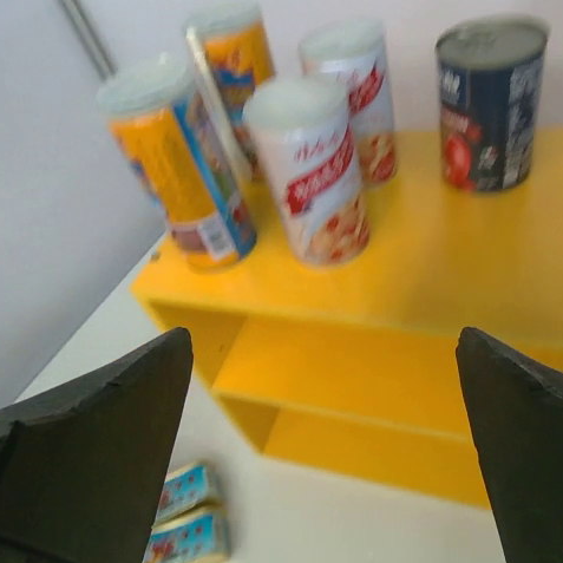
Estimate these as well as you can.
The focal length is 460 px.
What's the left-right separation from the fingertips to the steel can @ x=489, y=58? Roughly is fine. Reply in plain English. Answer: Measured left/right from the fingertips, the steel can @ x=489, y=58 sits 11cm to the right.
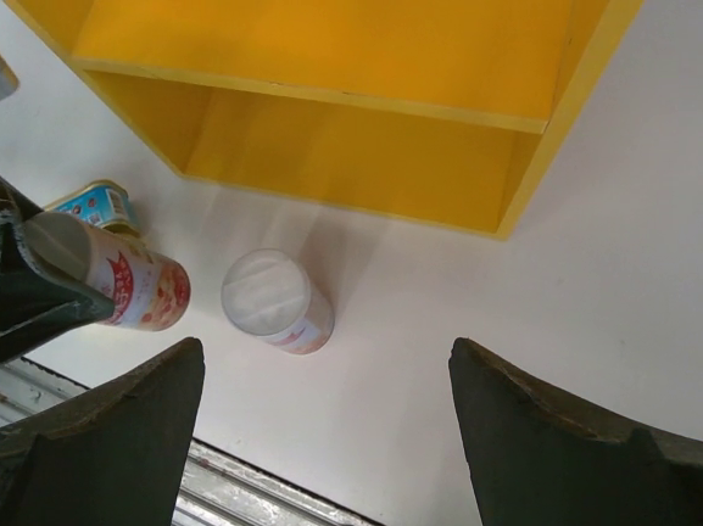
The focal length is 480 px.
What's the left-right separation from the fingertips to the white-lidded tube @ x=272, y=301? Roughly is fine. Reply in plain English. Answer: Measured left/right from the fingertips, the white-lidded tube @ x=272, y=301 sits 4cm to the left.
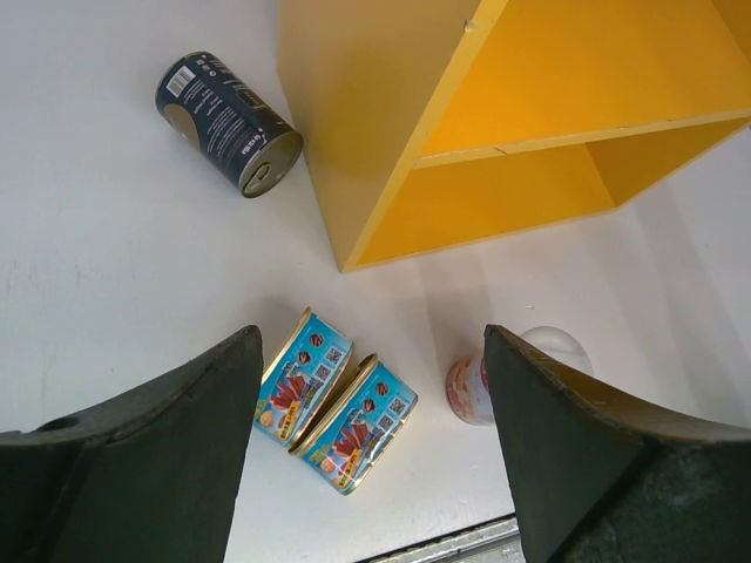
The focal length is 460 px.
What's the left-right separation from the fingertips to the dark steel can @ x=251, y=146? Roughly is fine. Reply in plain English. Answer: Measured left/right from the fingertips, the dark steel can @ x=251, y=146 sits 10cm to the left.
